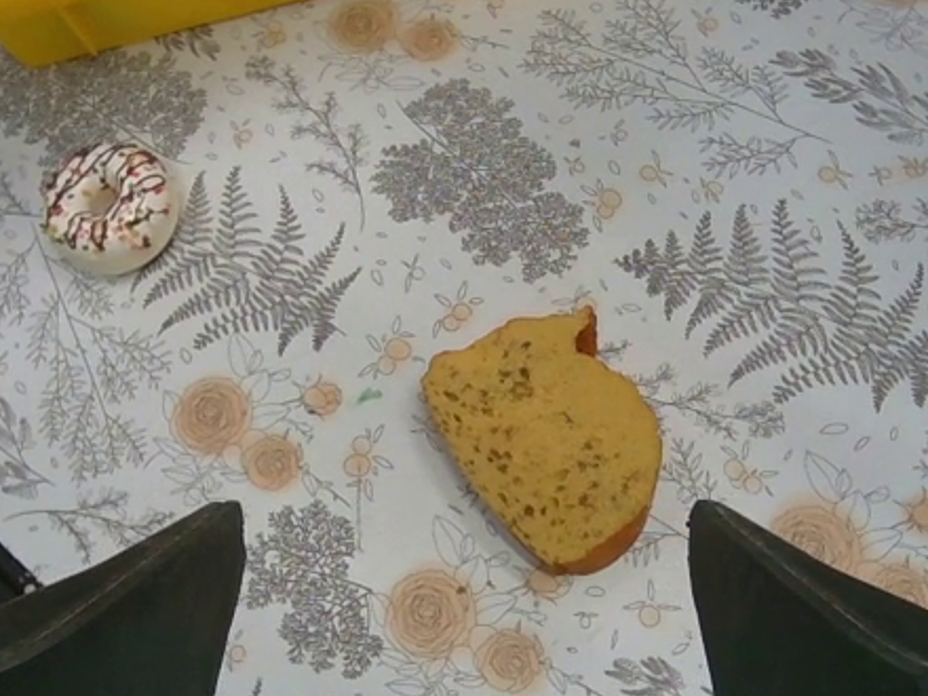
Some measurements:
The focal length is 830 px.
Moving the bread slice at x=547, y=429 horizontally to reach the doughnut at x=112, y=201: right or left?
left
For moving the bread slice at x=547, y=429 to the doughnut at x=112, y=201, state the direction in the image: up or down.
up
